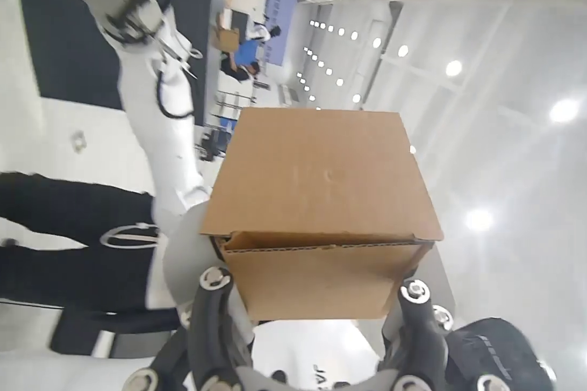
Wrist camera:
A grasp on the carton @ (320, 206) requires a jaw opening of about eight centimetres.
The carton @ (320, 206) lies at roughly nine centimetres from the camera.
